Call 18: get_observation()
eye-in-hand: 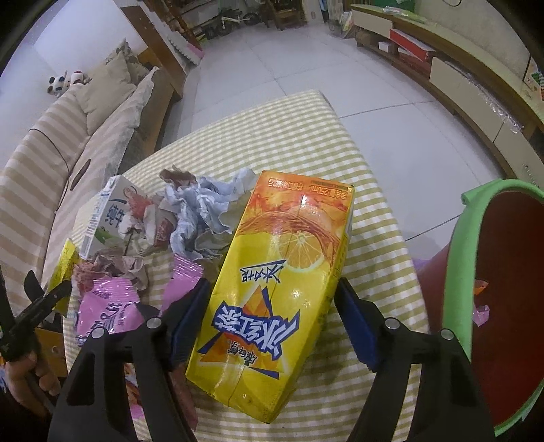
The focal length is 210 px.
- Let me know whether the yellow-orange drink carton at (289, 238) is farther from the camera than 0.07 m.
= Yes.
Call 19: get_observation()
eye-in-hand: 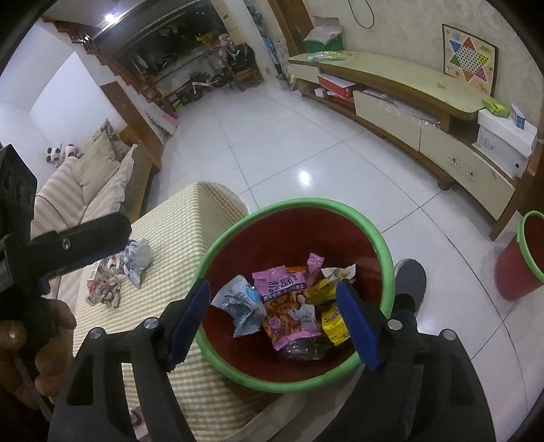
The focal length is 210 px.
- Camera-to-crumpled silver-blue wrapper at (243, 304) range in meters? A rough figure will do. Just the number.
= 0.29
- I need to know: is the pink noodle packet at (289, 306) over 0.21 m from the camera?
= Yes.
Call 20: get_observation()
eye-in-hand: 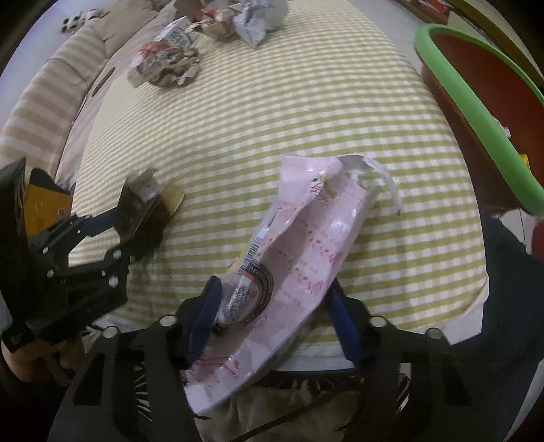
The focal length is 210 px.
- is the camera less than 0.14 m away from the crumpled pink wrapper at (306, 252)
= Yes.
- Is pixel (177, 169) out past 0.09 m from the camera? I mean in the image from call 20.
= Yes.
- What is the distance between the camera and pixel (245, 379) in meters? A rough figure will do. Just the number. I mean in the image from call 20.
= 0.09
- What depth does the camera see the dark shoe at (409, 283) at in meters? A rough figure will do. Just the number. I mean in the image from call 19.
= 0.50
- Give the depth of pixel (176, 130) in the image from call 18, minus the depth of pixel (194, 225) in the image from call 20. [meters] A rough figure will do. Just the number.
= 1.01
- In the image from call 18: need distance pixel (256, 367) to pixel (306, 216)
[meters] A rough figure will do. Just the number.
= 0.08
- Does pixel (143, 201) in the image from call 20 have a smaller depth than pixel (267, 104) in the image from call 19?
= Yes.
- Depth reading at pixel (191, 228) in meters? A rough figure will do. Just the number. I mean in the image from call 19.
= 0.38
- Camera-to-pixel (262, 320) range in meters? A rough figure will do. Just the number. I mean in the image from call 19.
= 0.30
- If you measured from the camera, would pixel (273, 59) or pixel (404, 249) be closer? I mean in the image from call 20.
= pixel (404, 249)
